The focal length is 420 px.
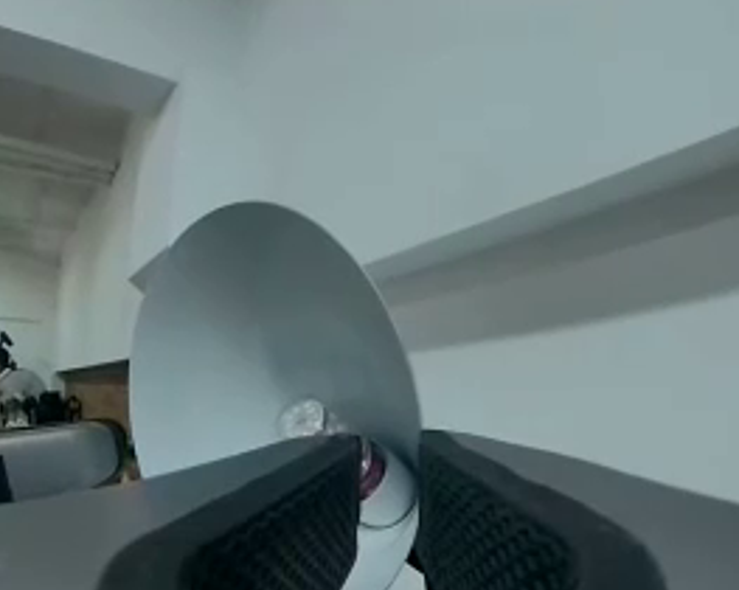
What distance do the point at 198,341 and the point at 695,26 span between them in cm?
55.1

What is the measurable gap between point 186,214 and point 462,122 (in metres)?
0.70

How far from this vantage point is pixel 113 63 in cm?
98.1

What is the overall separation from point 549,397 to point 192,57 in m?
1.31

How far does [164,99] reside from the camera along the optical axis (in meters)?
1.17

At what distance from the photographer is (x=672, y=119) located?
36.2 cm

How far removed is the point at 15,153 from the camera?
2422 mm

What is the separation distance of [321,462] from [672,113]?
1.580ft

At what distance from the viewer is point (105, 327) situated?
8.467 ft

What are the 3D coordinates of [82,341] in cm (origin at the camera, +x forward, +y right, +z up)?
(326.6, -241.1, -45.4)

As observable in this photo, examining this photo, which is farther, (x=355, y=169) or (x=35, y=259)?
(x=35, y=259)

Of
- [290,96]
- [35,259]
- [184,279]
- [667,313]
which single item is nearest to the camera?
[184,279]

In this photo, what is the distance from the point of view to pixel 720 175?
444mm

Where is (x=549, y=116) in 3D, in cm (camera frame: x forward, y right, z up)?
(47.1, 22.6, 21.9)

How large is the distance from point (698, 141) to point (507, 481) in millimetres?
448

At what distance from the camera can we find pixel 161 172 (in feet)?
3.47

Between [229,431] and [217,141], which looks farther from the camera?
[217,141]

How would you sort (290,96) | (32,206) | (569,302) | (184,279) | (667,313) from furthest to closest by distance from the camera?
(32,206) → (290,96) → (569,302) → (667,313) → (184,279)

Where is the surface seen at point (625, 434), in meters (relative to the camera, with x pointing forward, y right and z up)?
(0.540, 0.355, -0.207)

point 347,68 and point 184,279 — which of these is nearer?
point 184,279

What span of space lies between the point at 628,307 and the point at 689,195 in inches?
7.06

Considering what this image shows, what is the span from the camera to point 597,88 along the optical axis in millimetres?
423

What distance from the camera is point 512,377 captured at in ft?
2.22
